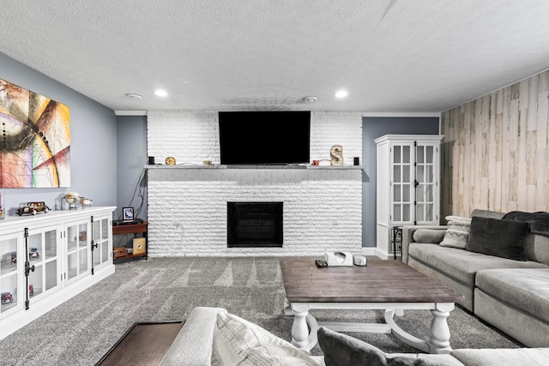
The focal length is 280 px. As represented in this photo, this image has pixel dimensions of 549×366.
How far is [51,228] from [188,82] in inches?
81.9

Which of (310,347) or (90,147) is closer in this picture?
(310,347)

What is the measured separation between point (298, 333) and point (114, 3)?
2.47m

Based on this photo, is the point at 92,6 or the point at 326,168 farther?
the point at 326,168

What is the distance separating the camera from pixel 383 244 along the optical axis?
461 cm

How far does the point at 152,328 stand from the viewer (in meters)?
1.39

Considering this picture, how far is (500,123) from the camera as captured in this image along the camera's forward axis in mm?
3584

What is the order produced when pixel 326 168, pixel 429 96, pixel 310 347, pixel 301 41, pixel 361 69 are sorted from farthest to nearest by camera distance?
pixel 326 168 → pixel 429 96 → pixel 361 69 → pixel 301 41 → pixel 310 347

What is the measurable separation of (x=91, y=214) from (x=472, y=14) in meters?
4.10

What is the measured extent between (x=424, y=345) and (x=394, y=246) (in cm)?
250

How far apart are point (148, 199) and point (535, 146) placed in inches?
207

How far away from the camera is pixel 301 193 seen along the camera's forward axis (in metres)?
4.81

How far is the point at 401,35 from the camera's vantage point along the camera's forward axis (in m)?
2.31

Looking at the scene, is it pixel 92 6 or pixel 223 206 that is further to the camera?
pixel 223 206

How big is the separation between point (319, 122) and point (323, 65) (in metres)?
1.94

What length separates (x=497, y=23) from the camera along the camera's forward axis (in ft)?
7.02

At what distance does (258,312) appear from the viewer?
102 inches

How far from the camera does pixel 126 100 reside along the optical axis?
411 centimetres

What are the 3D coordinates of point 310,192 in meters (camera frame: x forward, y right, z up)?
(4.81, 0.60, -0.16)

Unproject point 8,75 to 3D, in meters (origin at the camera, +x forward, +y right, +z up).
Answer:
(2.67, -2.50, 1.01)

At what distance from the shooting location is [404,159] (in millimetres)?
4535

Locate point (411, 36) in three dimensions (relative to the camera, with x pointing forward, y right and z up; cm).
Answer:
(232, 112, 120)

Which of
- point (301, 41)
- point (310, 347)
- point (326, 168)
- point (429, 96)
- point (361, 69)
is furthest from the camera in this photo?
point (326, 168)
